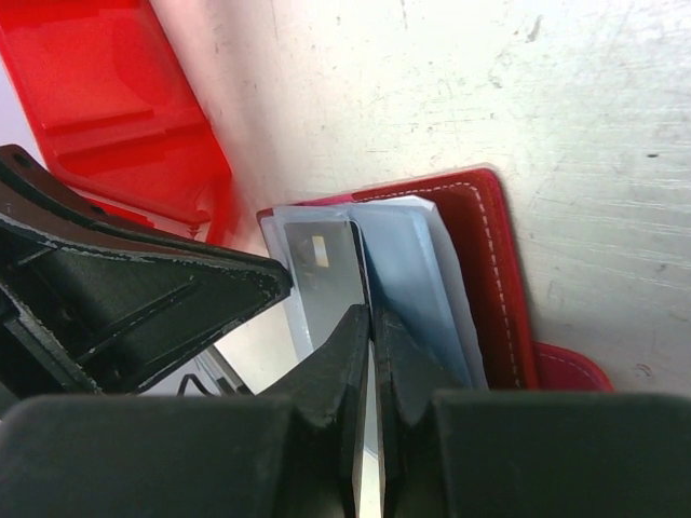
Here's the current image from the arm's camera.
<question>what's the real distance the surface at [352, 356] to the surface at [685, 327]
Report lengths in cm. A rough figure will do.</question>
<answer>6 centimetres</answer>
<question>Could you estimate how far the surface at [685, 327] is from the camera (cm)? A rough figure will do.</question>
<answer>7 centimetres</answer>
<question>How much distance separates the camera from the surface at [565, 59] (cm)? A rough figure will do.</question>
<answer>7 centimetres</answer>
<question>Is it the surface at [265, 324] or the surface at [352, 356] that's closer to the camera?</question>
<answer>the surface at [352, 356]</answer>
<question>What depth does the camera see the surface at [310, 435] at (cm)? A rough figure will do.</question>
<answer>4 centimetres</answer>
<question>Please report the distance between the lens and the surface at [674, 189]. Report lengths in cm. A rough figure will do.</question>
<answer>7 centimetres</answer>
